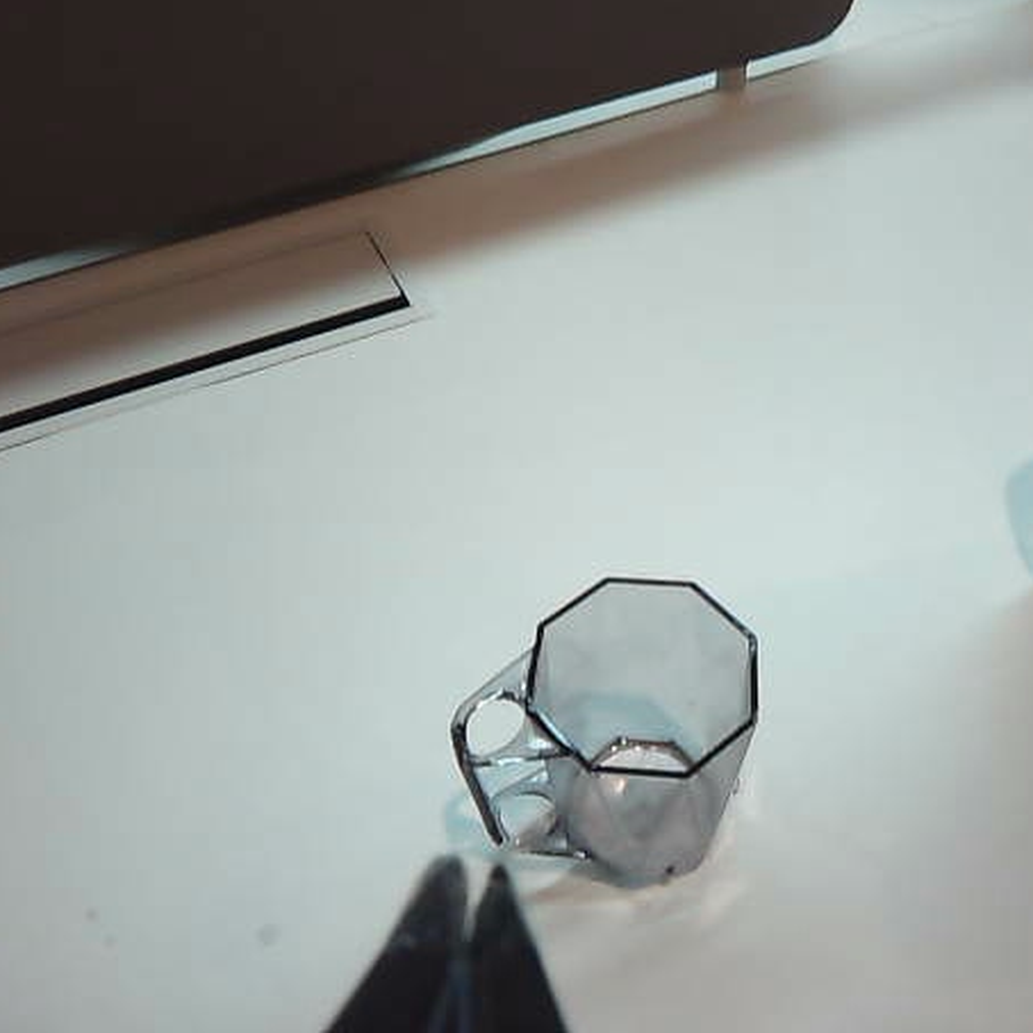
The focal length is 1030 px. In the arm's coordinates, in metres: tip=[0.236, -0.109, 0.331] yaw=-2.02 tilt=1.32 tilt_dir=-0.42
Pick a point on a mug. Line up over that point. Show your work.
Mug: at (633, 686)
Where the gripper would land: below the image
Offset right in the image ≈ 0.010 m
Offset up in the image ≈ 0.209 m
Image right, in the arm's axes = (cos(yaw), sin(yaw)) = (cos(-2.02), sin(-2.02)) = (-0.434, -0.901)
Image up, in the arm's axes = (-sin(yaw), cos(yaw)) = (0.901, -0.434)
Move = offset right × image right + offset up × image up = 0.010 × (-0.434, -0.901) + 0.209 × (0.901, -0.434) = (0.184, -0.100) m
Goal = tip + move = (0.236, -0.109) + (0.184, -0.100) = (0.420, -0.209) m
Length of the move = √(0.184² + (-0.100)²) = 0.209 m
Lined up before moving (within 0.02 m)? 0.209 ≥ 0.02, so no
